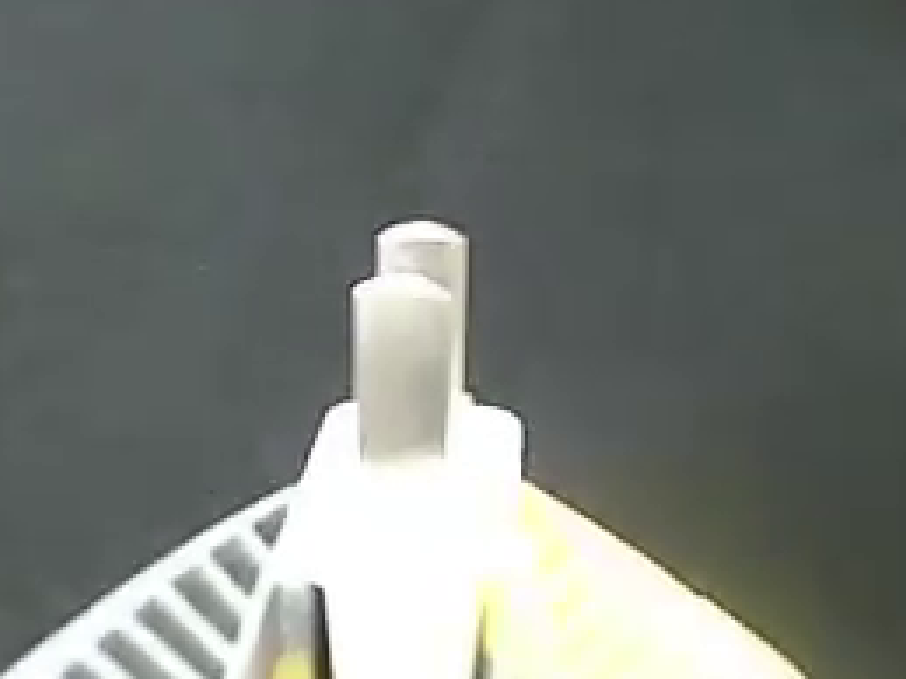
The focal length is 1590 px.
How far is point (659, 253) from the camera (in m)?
0.319
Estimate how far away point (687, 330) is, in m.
0.316
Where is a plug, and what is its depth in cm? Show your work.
Position in the image: (414, 470)
Endpoints: (279, 574), (480, 606)
Apparent size = sqrt((480 - 279)^2 + (606 - 574)^2) = 204 px
Physical size ≈ 1.5 cm
Distance from the camera = focal length * physical size / apparent size = 1590 * 1.5 / 204 = 11.7 cm
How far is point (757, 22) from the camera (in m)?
0.338
